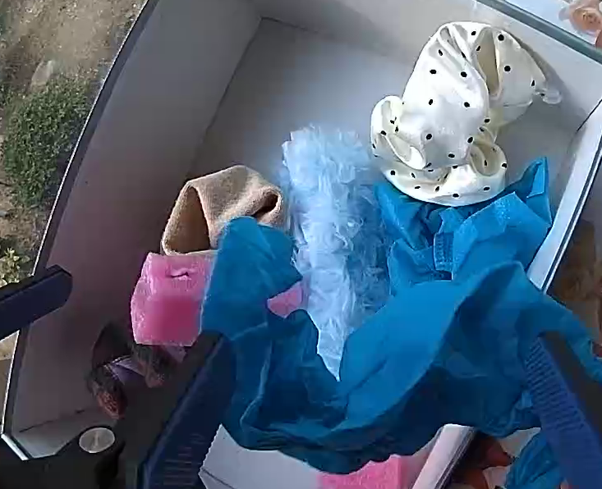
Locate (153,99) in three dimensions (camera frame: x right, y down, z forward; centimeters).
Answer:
(-7.7, -7.2, 24.5)

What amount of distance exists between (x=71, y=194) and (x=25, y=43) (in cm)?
142.8

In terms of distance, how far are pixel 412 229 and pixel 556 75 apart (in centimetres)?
9.3

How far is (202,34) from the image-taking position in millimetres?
253

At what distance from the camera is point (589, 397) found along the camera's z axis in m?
0.078

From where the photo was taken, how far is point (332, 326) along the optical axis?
0.733 feet

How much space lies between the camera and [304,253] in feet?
0.774

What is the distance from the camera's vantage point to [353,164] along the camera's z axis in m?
0.231

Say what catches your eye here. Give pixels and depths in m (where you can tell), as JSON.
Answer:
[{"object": "box", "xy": [179, 103], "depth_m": 0.266}, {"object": "blue cloth", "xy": [417, 343]}]

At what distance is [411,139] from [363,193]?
0.154 feet

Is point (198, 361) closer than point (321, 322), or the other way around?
point (198, 361)

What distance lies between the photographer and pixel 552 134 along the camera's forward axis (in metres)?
0.235

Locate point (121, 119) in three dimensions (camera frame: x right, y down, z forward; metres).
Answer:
(-0.089, -0.059, 0.231)

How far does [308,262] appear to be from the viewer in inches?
9.25

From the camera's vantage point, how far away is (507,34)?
0.172m

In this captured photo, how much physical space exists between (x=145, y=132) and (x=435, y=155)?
14.9 centimetres

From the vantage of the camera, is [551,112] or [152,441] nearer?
[152,441]

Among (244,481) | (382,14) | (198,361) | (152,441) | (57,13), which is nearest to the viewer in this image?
(152,441)
